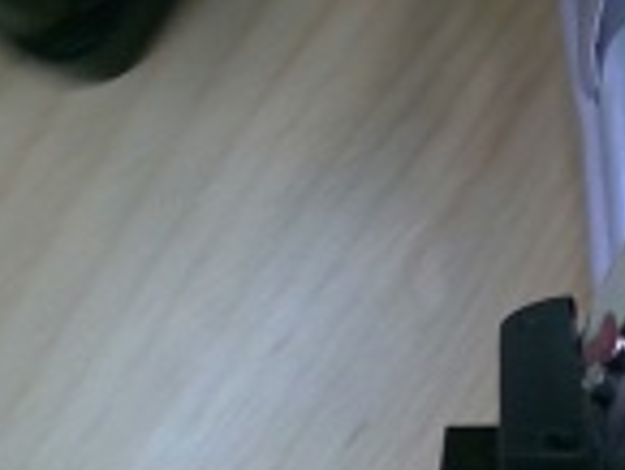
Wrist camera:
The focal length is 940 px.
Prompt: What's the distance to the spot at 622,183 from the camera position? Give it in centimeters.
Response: 13.9cm

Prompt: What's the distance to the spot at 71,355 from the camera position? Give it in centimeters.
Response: 17.1cm

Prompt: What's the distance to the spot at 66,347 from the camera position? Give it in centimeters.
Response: 17.1cm

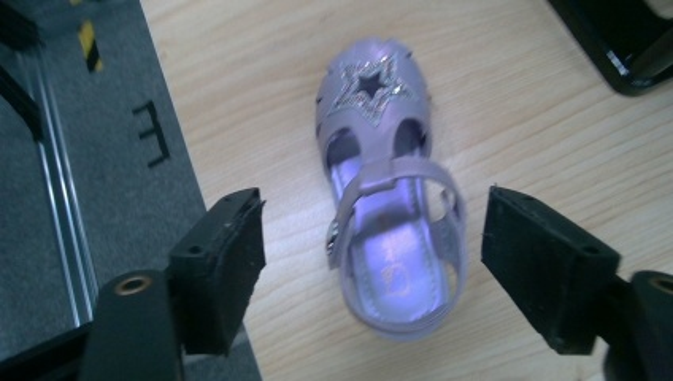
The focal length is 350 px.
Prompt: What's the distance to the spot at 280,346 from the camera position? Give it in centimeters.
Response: 21.1cm

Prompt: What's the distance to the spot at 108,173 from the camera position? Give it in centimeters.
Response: 97.0cm

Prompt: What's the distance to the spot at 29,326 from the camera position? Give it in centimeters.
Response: 92.1cm

